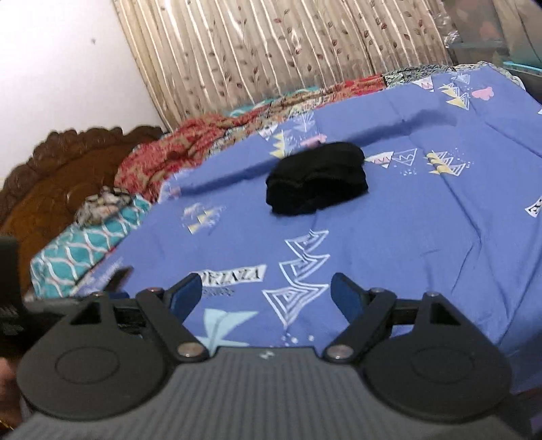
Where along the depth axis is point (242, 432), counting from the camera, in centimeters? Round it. Point (242, 432) sits about 3 cm away.
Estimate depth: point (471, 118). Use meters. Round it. Its depth is about 0.48 m.
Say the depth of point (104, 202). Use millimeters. Looks like 879 mm.
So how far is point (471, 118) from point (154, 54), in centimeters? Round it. Somewhere around 179 cm.
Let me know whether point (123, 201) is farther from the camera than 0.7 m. Yes.
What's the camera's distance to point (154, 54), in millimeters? I'd say 1337 mm.
